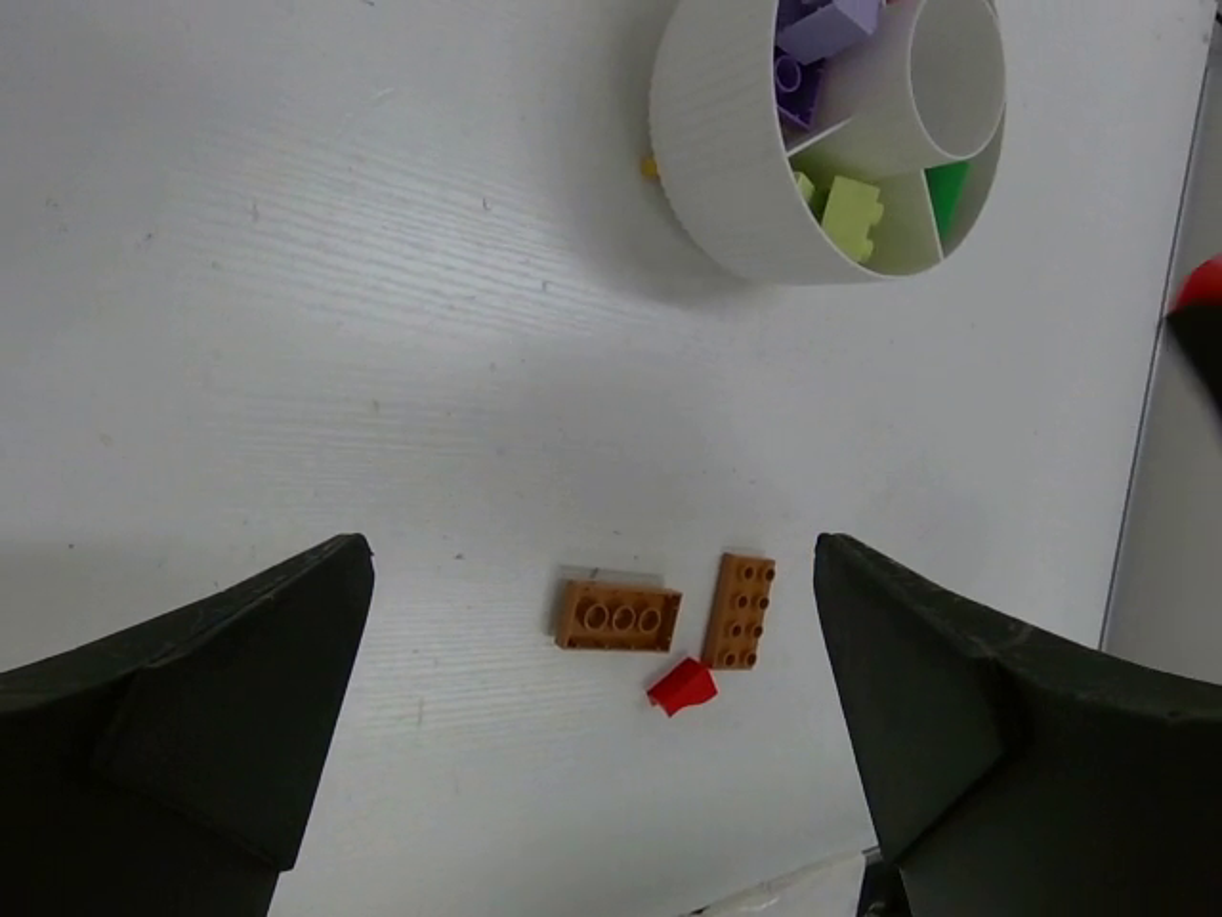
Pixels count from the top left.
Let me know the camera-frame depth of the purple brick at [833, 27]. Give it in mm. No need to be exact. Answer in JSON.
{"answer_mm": 253}
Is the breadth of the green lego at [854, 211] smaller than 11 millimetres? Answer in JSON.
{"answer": false}
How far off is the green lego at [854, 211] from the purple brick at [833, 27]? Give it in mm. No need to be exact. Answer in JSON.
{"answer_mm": 71}
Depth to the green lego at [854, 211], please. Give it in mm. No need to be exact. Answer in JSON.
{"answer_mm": 301}
